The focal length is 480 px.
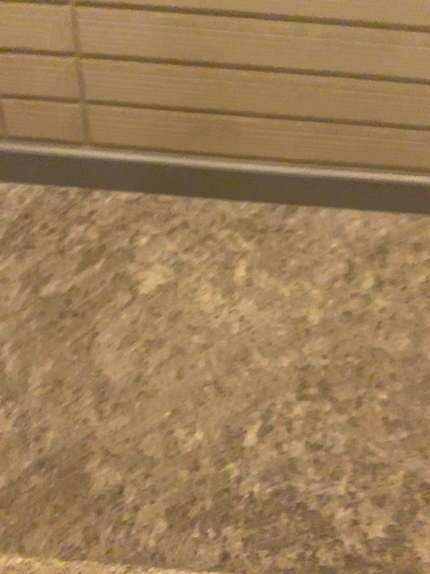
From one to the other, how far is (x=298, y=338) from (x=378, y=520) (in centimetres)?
99

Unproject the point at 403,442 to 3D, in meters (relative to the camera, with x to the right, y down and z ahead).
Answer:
(0.83, 0.71, 2.10)

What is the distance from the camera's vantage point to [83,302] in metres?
2.70

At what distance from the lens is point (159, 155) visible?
3.51 metres

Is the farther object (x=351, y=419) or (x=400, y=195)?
(x=400, y=195)

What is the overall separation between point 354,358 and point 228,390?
0.70m

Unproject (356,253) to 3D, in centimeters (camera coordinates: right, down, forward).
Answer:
(98, -19, 330)

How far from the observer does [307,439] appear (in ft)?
6.80

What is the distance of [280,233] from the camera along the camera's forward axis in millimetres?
3436

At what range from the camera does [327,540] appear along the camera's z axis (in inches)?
68.7

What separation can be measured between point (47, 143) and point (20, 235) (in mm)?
778

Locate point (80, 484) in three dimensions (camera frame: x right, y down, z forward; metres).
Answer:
(-0.52, 0.79, 1.86)

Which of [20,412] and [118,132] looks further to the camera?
[118,132]

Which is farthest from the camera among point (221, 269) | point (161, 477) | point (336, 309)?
point (221, 269)

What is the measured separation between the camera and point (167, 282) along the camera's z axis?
9.51 ft

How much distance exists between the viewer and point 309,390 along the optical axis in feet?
7.54

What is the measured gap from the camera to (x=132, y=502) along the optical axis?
5.95ft

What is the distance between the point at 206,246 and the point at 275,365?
3.65 feet

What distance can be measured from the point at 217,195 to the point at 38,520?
8.42 ft

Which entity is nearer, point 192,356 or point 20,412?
point 20,412

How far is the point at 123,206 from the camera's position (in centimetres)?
358

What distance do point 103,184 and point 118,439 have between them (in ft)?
7.29

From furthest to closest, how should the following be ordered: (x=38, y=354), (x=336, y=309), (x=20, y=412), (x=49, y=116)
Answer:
(x=49, y=116)
(x=336, y=309)
(x=38, y=354)
(x=20, y=412)
